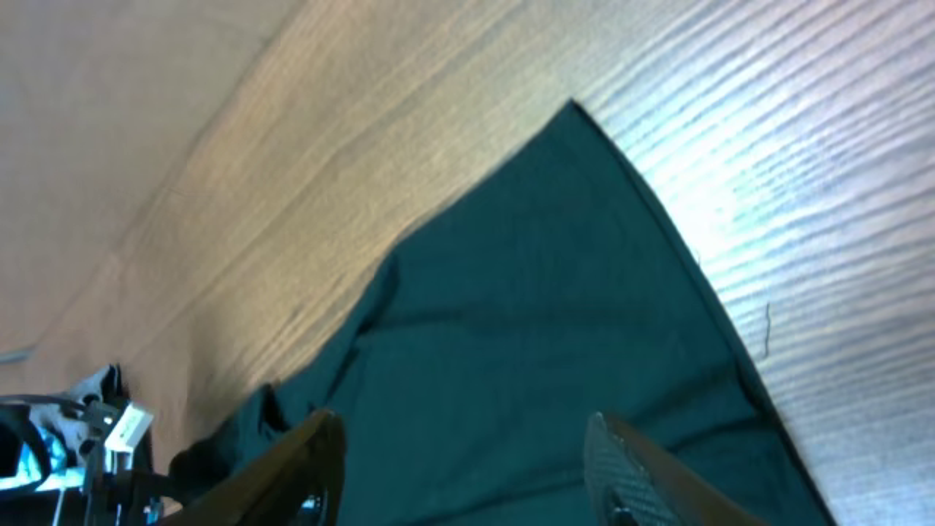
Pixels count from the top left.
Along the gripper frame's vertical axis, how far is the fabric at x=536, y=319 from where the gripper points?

10.1 centimeters down

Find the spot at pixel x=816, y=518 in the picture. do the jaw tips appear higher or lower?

higher

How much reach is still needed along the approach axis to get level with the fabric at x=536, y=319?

21.0 centimeters

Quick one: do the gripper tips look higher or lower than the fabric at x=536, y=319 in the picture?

lower

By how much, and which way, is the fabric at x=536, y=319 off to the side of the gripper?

4.9 centimeters right

